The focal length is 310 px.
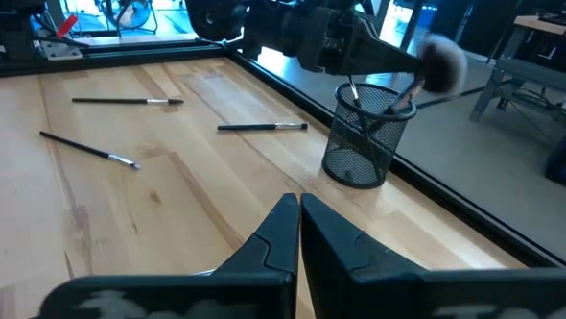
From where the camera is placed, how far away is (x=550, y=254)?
306 millimetres

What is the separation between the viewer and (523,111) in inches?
115.82

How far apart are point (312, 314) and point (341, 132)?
0.196 metres

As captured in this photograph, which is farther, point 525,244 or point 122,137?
point 122,137

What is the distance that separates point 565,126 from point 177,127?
3.514 m

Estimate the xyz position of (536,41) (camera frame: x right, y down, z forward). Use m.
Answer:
(1.838, -0.851, 2.283)

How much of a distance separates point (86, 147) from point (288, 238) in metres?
0.364

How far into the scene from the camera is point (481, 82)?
3.526m

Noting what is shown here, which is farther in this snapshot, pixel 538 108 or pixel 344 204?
pixel 538 108

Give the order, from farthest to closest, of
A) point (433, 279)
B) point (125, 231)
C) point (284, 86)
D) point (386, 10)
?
1. point (386, 10)
2. point (284, 86)
3. point (125, 231)
4. point (433, 279)

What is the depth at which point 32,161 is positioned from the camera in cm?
32.6

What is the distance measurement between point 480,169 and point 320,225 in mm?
2329

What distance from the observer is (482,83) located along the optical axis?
11.455ft

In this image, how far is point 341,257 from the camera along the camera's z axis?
0.065 meters

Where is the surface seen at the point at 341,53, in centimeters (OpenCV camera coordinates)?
(5.8, -10.6, 31.2)

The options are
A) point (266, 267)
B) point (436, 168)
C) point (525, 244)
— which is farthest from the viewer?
point (436, 168)

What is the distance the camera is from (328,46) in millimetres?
307

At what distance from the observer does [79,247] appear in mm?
253

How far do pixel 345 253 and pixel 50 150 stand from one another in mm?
395

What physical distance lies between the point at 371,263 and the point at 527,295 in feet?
0.093

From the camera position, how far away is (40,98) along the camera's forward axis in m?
0.435

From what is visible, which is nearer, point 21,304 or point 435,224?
point 21,304

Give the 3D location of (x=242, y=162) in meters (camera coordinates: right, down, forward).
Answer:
(-0.050, 0.004, 0.379)
